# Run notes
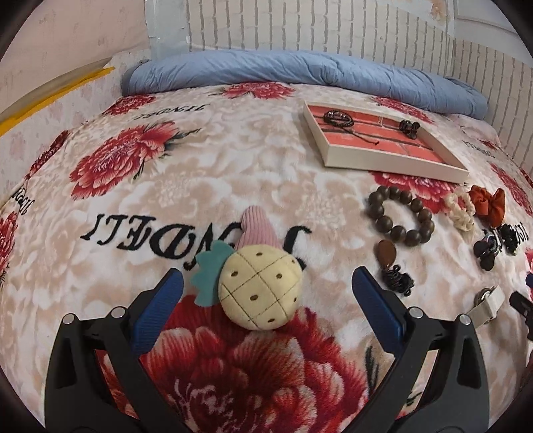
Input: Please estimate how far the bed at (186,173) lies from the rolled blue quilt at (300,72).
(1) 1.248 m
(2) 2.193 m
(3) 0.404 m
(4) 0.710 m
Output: 4
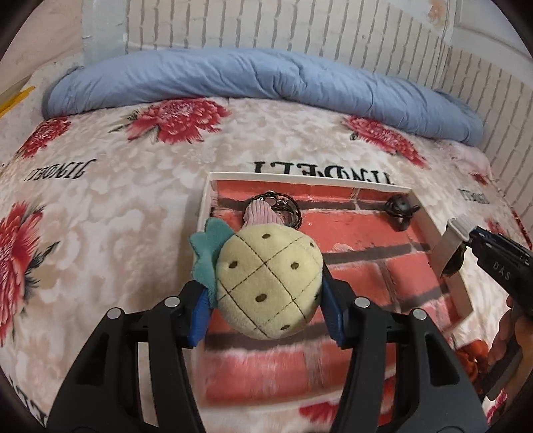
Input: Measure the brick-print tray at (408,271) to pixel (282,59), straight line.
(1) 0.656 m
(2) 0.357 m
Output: 1
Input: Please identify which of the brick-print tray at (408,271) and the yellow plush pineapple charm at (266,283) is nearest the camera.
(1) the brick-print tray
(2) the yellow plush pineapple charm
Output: 2
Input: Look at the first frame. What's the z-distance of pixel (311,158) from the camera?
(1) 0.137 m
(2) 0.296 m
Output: 2
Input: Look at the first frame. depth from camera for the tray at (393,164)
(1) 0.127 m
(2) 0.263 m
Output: 2
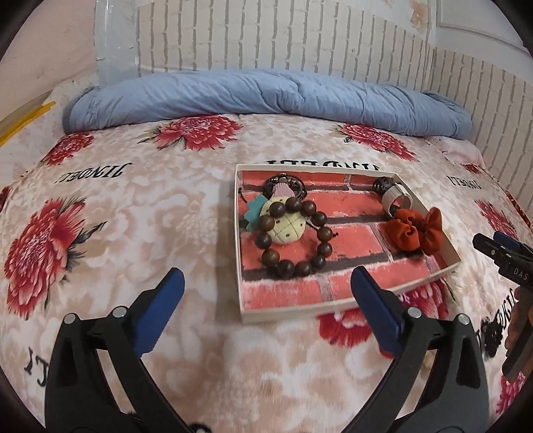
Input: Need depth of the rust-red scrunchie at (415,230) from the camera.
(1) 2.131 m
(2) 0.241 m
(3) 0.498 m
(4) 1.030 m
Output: 2
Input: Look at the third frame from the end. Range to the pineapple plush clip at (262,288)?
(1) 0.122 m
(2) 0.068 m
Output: 1
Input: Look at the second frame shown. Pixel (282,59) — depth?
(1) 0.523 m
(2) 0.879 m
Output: 1
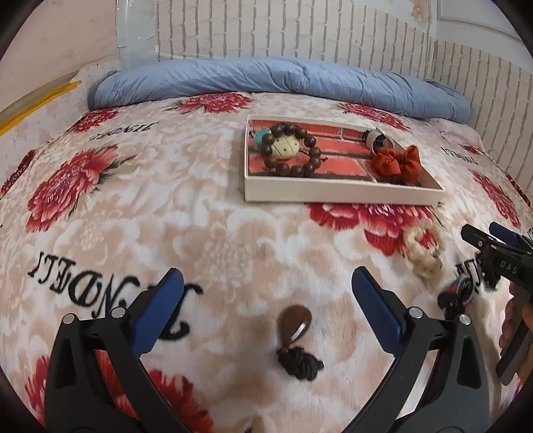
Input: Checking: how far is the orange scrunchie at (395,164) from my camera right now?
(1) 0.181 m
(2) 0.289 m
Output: 2
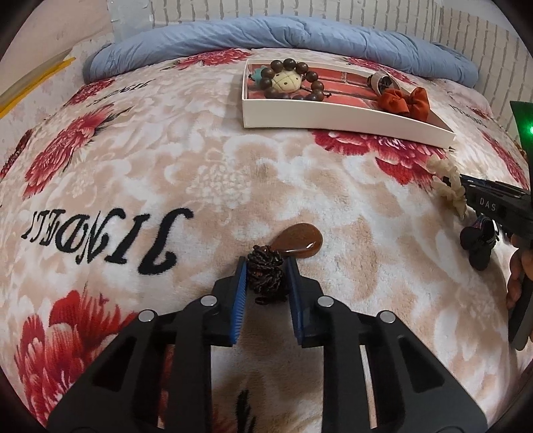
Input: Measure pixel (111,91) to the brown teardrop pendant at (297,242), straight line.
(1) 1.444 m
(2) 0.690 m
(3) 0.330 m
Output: 2
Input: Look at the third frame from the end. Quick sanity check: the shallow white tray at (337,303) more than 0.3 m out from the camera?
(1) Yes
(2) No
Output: 2
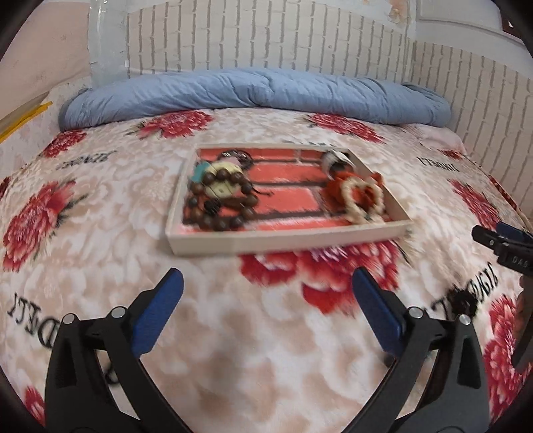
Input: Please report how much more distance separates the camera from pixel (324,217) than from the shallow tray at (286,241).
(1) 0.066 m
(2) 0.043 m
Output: 1
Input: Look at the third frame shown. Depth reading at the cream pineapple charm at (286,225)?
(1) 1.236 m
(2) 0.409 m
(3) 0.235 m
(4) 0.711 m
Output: 3
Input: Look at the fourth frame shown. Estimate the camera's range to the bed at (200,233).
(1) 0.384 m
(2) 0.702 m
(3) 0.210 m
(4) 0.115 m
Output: 3
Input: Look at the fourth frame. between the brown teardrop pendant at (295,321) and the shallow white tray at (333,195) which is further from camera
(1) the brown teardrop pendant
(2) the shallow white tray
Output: 2
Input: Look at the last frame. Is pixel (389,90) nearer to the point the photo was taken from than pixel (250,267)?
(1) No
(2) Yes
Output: 1
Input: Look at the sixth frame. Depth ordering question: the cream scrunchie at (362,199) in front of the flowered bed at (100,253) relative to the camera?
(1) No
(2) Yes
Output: 1
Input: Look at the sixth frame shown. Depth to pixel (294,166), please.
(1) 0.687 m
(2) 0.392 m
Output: 2
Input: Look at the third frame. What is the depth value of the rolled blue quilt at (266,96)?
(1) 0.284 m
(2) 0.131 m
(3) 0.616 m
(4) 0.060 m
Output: 3
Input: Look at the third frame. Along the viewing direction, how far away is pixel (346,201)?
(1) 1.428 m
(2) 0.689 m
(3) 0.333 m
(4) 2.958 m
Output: 3
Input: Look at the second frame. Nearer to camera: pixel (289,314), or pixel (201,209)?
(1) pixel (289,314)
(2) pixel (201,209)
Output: 1
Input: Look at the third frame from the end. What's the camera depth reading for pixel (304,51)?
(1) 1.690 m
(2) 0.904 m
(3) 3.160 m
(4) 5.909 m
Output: 2
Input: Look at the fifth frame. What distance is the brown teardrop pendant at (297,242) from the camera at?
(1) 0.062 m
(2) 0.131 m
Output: 2
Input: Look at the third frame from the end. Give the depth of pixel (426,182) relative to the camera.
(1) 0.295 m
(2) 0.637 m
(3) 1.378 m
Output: 1
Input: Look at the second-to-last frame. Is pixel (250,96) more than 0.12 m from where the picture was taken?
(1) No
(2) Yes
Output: 2
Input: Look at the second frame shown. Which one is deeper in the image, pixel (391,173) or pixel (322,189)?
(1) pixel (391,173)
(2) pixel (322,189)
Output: 1
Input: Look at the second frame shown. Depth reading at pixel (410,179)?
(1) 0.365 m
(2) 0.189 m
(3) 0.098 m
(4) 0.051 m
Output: 1
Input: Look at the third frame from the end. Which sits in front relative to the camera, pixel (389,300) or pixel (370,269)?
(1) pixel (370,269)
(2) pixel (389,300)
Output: 2
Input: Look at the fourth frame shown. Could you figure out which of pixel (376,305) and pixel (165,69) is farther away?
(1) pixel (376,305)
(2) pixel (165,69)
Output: 2
